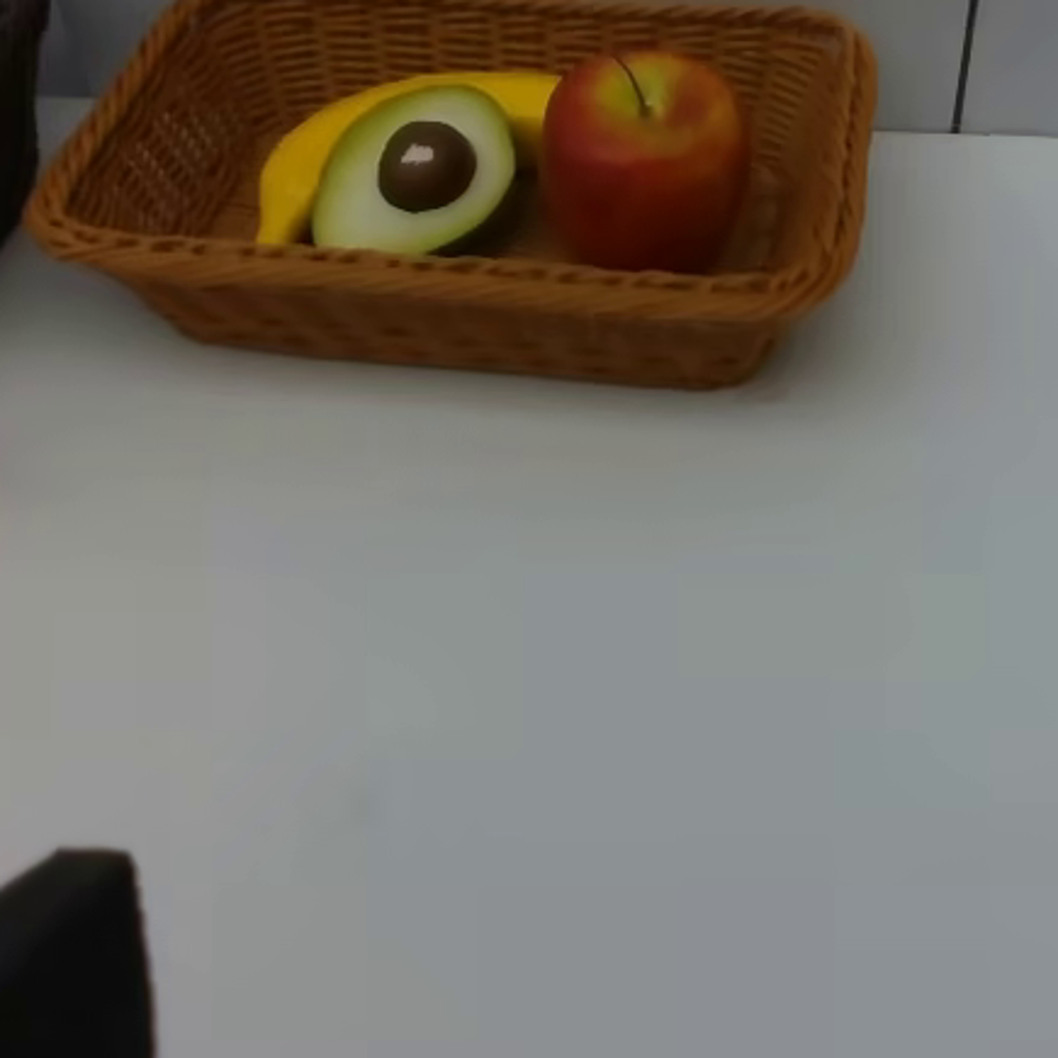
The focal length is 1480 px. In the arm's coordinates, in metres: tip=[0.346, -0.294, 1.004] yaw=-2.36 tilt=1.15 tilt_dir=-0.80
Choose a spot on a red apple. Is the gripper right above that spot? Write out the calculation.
Red apple: at (643, 156)
Spot straight below the gripper: below the image
Offset right in the image ≈ 0.001 m
Offset up in the image ≈ 0.405 m
Image right, in the arm's axes = (cos(yaw), sin(yaw)) = (cos(-2.36), sin(-2.36)) = (-0.710, -0.704)
Image up, in the arm's axes = (-sin(yaw), cos(yaw)) = (0.704, -0.710)
Move = offset right * image right + offset up * image up = 0.001 * (-0.710, -0.704) + 0.405 * (0.704, -0.710) = (0.284, -0.288) m
New position = tip + move = (0.346, -0.294) + (0.284, -0.288) = (0.630, -0.582) m
Distance to move = sqrt(0.284^2 + (-0.288)^2) = 0.404 m
Lined up (within 0.02 m)? 0.404 >= 0.02, so no
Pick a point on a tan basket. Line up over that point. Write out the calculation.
Tan basket: at (446, 329)
Spot straight below the gripper: below the image
Offset right in the image ≈ -0.071 m
Offset up in the image ≈ 0.366 m
Image right, in the arm's axes = (cos(yaw), sin(yaw)) = (cos(-2.36), sin(-2.36)) = (-0.710, -0.704)
Image up, in the arm's axes = (-sin(yaw), cos(yaw)) = (0.704, -0.710)
Move = offset right * image right + offset up * image up = -0.071 * (-0.710, -0.704) + 0.366 * (0.704, -0.710) = (0.308, -0.210) m
New position = tip + move = (0.346, -0.294) + (0.308, -0.210) = (0.654, -0.504) m
Distance to move = sqrt(0.308^2 + (-0.210)^2) = 0.373 m
Already lined up (within 0.02 m)? 0.373 >= 0.02, so no
